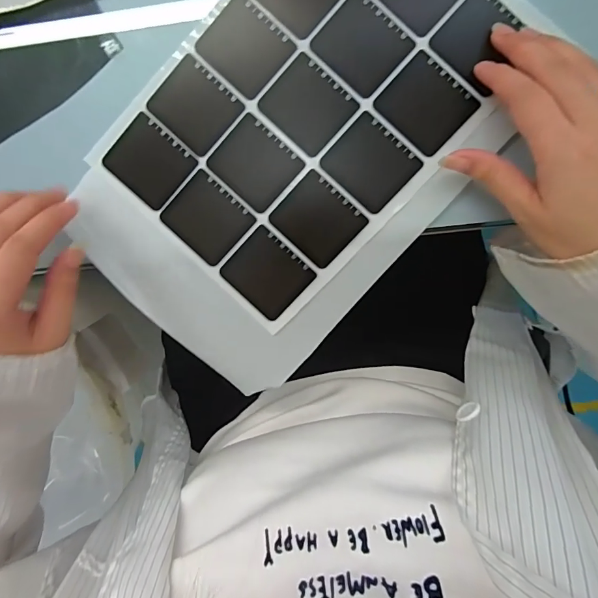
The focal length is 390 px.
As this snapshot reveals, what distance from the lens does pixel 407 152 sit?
26.6cm

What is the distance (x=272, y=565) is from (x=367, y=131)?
10.61 inches

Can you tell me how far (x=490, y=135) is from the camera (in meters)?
0.266

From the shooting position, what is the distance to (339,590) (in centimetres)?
21.7

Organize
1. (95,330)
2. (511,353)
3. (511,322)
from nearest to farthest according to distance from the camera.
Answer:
(511,353) → (511,322) → (95,330)

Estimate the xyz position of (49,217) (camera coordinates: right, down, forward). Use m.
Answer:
(-0.152, -0.050, 0.215)

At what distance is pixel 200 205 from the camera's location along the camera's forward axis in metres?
0.267

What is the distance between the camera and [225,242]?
0.274 meters

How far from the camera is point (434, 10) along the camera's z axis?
245 millimetres

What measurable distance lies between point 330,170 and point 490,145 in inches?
4.26

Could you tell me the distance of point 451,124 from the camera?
26.3 centimetres

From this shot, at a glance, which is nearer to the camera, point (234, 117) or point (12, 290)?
point (12, 290)

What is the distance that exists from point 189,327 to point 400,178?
0.185 meters

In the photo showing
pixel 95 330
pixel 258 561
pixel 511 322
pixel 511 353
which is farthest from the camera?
pixel 95 330

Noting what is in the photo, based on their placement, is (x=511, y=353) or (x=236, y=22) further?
(x=511, y=353)

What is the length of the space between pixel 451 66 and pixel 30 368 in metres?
0.334

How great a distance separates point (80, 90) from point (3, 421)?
0.748 ft

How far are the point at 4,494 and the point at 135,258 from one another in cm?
17.4

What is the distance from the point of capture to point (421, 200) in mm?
272

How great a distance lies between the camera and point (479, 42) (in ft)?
0.821

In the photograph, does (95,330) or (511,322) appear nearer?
(511,322)

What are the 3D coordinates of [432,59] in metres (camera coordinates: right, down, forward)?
(0.089, -0.162, 0.252)

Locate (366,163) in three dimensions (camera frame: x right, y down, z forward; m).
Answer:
(0.046, -0.097, 0.266)
